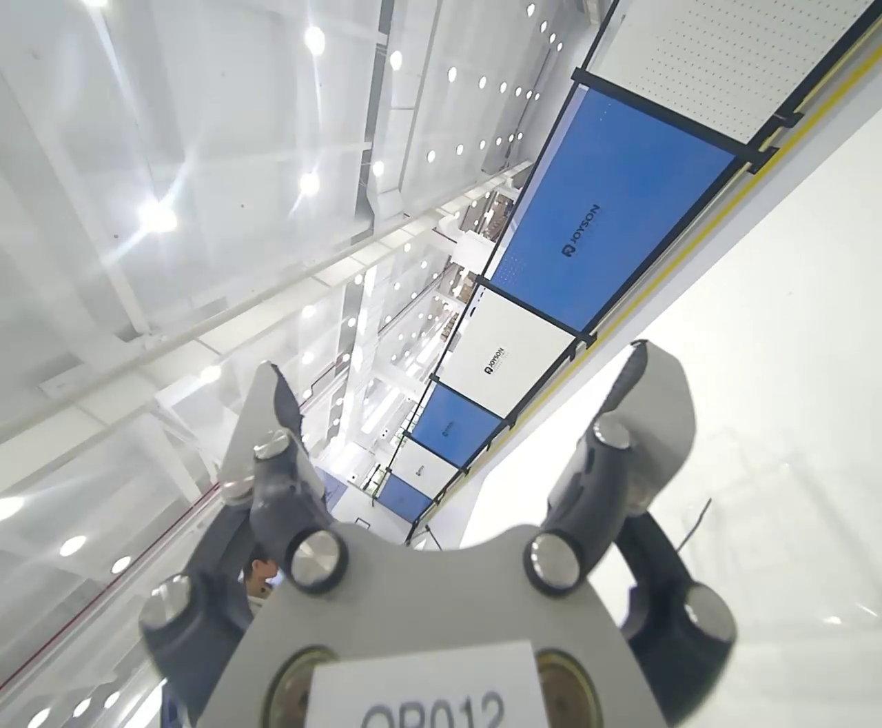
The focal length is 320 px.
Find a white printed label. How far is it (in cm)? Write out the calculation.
Pixel: (488, 686)
Edge pixels: (312, 684), (539, 684)
Span in the image = 539 - 312 = 227 px
Physical span: about 3.3 cm
Distance from the camera = focal length * physical span / span in the image = 320 * 3.3 / 227 = 4.7 cm
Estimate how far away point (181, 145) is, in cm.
261.2
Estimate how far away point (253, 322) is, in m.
3.885
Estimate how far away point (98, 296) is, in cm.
272.4
